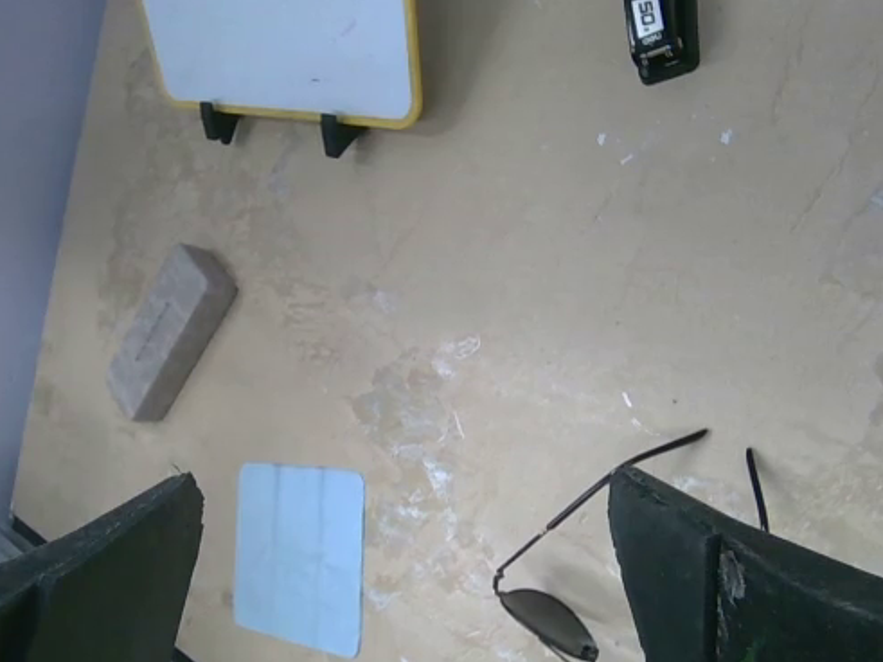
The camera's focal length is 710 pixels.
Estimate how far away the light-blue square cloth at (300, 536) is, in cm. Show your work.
True span: about 13.8 cm
Endpoints: (296, 642), (303, 466)
Span in the image = sqrt((303 - 296)^2 + (642 - 466)^2) = 176 px
Depth = focal length * true span / span in the image = 710 * 13.8 / 176 = 55.7 cm
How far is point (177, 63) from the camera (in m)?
0.599
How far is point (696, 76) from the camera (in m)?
0.390
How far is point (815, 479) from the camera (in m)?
0.347
